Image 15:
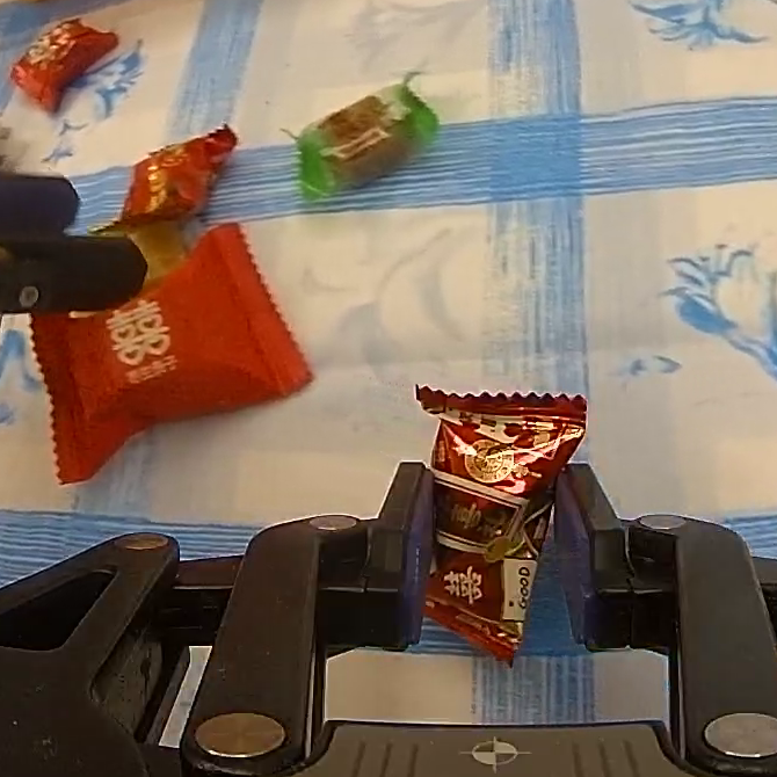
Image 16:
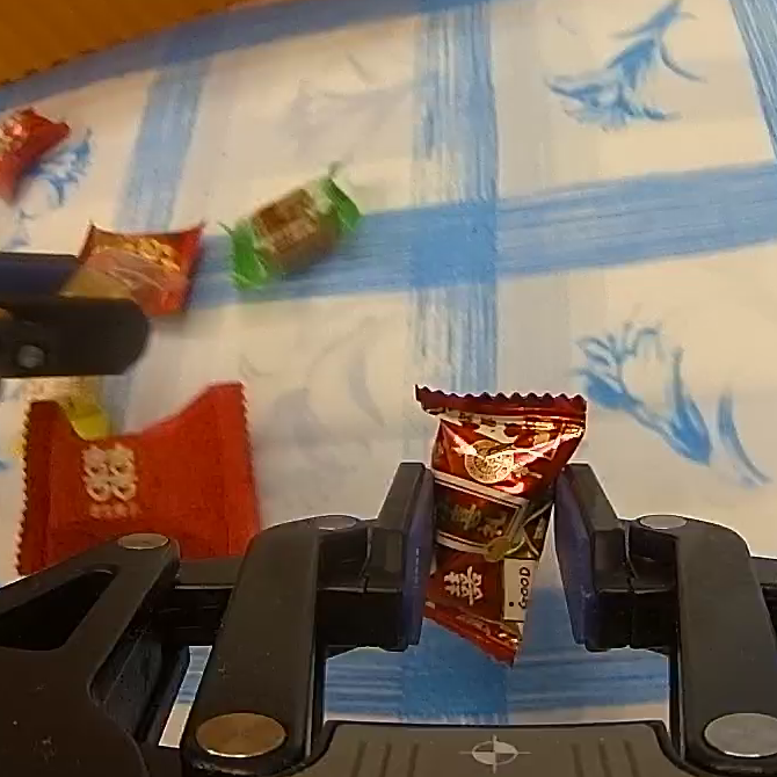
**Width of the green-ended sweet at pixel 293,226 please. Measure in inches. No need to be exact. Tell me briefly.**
Probably around 1 inch.

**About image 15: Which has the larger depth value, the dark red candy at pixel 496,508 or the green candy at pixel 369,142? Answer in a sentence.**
I'd go with the green candy.

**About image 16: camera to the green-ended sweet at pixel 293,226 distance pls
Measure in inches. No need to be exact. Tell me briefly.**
Maybe 10 inches.

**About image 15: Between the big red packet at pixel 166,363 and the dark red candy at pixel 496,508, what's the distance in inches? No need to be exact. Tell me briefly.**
Around 4 inches, point to point.

